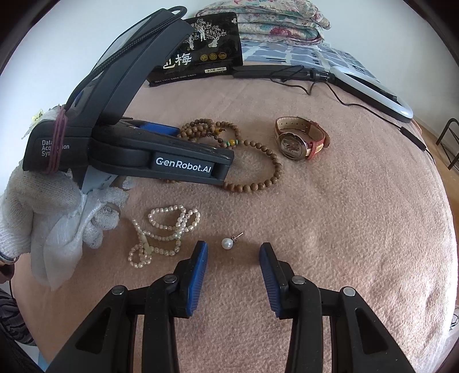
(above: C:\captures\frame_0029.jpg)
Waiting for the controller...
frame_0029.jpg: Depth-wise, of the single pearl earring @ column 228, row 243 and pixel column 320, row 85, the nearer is the single pearl earring @ column 228, row 243.
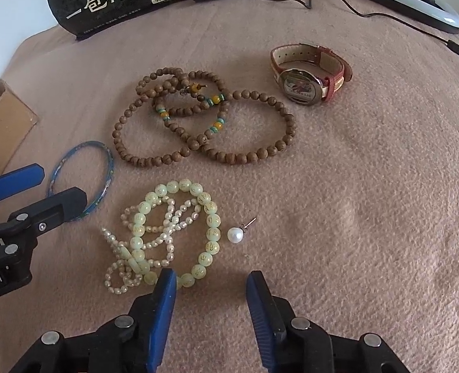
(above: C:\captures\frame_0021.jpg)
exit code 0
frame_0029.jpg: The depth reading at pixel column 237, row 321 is 9.9 cm.
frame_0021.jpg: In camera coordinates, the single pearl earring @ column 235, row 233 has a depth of 13.1 cm.
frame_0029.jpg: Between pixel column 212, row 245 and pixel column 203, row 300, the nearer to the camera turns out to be pixel column 203, row 300.
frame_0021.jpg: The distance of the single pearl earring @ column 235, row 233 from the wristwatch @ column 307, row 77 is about 11.3 cm.
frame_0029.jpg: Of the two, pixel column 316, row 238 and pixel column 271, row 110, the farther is pixel column 271, row 110.
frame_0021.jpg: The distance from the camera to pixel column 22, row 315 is 12.8 cm.
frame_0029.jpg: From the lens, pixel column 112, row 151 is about 6.6 cm away.
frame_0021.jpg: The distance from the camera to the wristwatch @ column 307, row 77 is 15.2 cm.
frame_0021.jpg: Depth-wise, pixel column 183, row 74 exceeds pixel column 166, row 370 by 7.1 cm.
